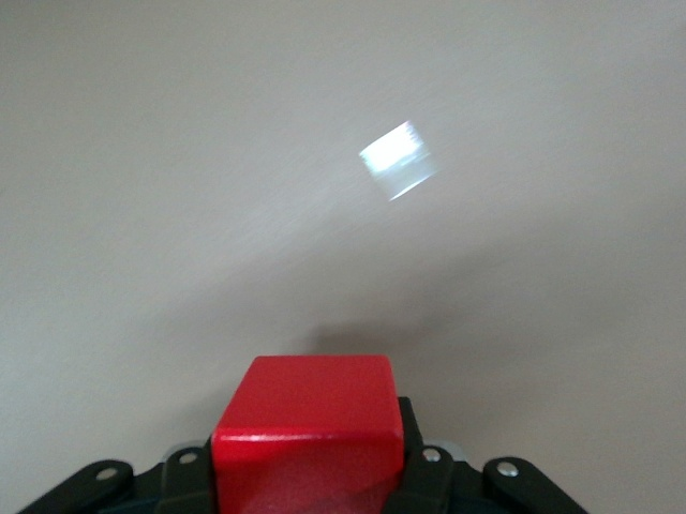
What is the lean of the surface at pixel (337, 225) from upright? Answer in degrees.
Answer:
90 deg.
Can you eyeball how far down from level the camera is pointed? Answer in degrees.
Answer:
88 deg.
